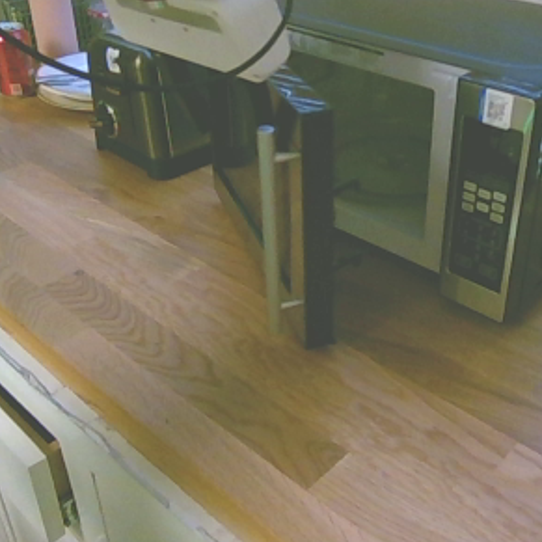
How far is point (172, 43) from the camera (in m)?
0.61
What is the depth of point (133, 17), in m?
0.63
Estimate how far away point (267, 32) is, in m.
0.54
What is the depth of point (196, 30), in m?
0.57
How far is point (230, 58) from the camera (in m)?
0.56
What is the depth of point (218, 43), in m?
0.56
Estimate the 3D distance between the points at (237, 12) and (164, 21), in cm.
10.4
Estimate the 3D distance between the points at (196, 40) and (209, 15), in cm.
3.7
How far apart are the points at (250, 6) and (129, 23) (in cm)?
16.7
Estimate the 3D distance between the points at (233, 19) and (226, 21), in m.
0.007
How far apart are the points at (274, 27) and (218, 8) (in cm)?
4.6
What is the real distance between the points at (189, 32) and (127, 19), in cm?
9.1
